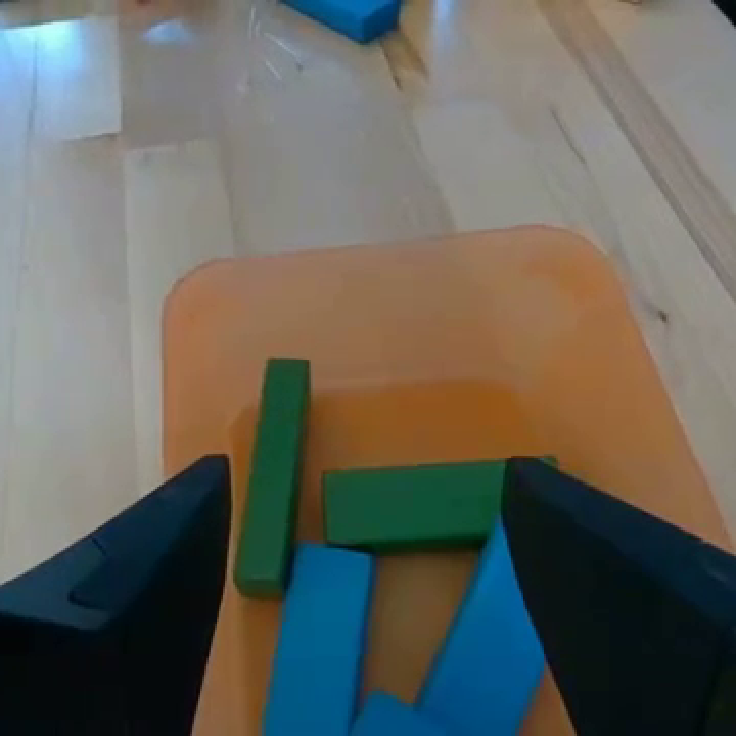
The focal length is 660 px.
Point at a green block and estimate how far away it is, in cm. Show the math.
Position in the image: (266, 540)
Edges: (258, 595), (291, 360)
Size in the image = sqrt((291 - 258)**2 + (595 - 360)**2) = 237 px
Actual size ~ 7.7 cm
Distance = focal length * actual size / size in the image = 660 * 7.7 / 237 = 21.4 cm
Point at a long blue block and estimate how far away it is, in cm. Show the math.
Position in the image: (326, 610)
Edges: (279, 637), (362, 652)
Size in the image = sqrt((362 - 279)**2 + (652 - 637)**2) = 84 px
Actual size ~ 2.3 cm
Distance = focal length * actual size / size in the image = 660 * 2.3 / 84 = 18.1 cm
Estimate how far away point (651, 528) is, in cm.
7.6
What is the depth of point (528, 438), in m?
0.230
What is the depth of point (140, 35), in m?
0.371
